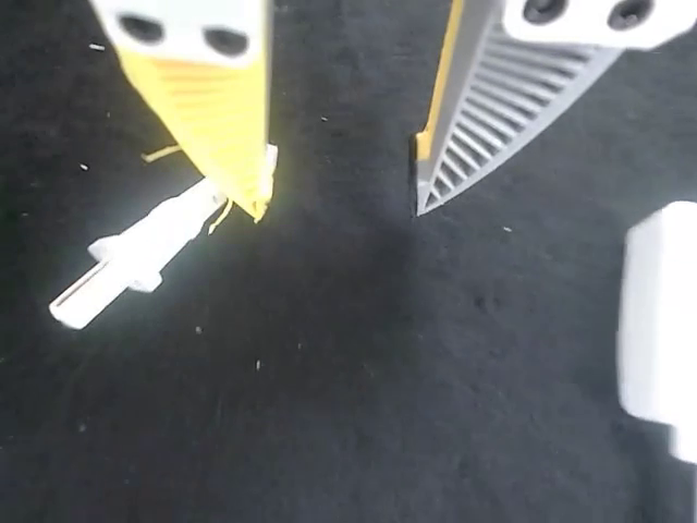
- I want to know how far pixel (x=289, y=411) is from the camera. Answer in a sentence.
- Looking through the camera, pixel (x=289, y=411) is about 11.7 centimetres away.
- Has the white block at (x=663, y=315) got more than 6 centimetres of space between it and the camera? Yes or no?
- yes
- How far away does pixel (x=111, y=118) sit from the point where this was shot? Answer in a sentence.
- The camera is separated from pixel (x=111, y=118) by 13.5 centimetres.
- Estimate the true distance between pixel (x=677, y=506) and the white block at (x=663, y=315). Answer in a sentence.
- The actual distance between pixel (x=677, y=506) and the white block at (x=663, y=315) is close to 4.5 centimetres.
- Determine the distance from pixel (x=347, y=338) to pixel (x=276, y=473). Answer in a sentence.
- The distance separating pixel (x=347, y=338) and pixel (x=276, y=473) is roughly 3.5 centimetres.
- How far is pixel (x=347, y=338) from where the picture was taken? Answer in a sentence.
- The depth of pixel (x=347, y=338) is 12.2 centimetres.
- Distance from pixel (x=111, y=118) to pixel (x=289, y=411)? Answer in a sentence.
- As the crow flies, pixel (x=289, y=411) to pixel (x=111, y=118) is 9.2 centimetres.
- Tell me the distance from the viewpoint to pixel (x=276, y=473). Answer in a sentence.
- Pixel (x=276, y=473) has a depth from the camera of 11.4 centimetres.
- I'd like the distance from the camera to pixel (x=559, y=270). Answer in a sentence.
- Pixel (x=559, y=270) sits 12.9 centimetres from the camera.
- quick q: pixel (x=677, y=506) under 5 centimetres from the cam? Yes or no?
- no
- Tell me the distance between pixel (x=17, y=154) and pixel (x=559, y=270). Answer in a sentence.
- Between pixel (x=17, y=154) and pixel (x=559, y=270), the distance is 14.5 centimetres.
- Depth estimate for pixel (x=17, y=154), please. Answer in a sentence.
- Looking through the camera, pixel (x=17, y=154) is about 13.1 centimetres away.
